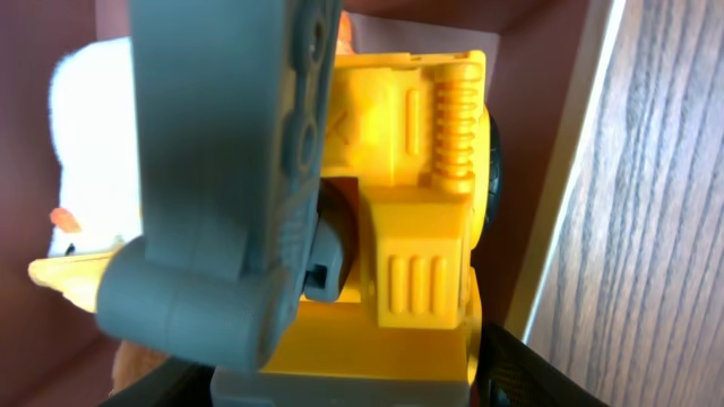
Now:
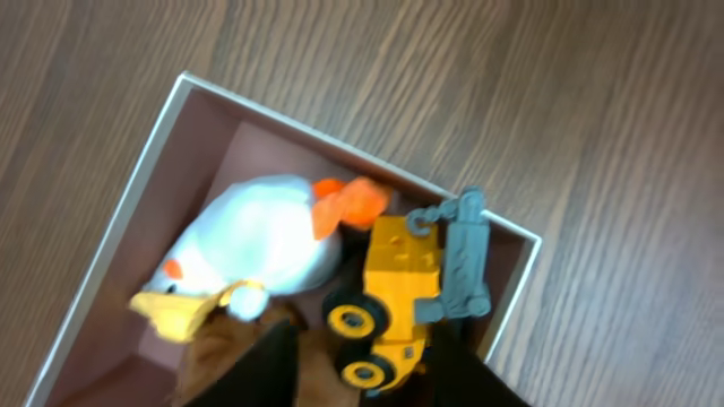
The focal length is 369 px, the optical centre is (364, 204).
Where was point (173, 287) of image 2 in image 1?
[72, 248]
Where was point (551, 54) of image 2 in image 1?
out of view
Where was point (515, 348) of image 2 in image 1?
[595, 201]
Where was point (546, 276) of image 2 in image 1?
[629, 78]
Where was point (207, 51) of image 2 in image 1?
out of view
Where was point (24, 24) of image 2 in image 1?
out of view
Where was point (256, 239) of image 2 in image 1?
[118, 140]
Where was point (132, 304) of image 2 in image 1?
[39, 283]
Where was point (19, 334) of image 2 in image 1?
out of view
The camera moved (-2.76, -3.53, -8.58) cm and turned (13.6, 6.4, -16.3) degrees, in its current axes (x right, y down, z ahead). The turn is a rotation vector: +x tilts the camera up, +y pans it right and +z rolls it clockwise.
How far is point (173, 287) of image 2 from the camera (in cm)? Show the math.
Match in image 1: (72, 248)
Lens distortion: small
Without the rotation = (72, 248) rotated by (-13.6, -6.4, 16.3) degrees = (-27, 245)
Parallax in x = -27 − 173 = -200 px
Pixels from centre = -27 − 364 = -391 px
Depth = (focal length × move right − pixels from centre × move ahead) ÷ parallax = (369 × (-2.76) − (-391) × (-8.58)) ÷ (-200) = (-1018.44 − 3354.78) ÷ (-200) = -4373.22 ÷ (-200) = 21.9 cm
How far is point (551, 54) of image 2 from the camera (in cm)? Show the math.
Match in image 1: out of view, so can't triangulate
Estimated depth ≈ 26.5 cm
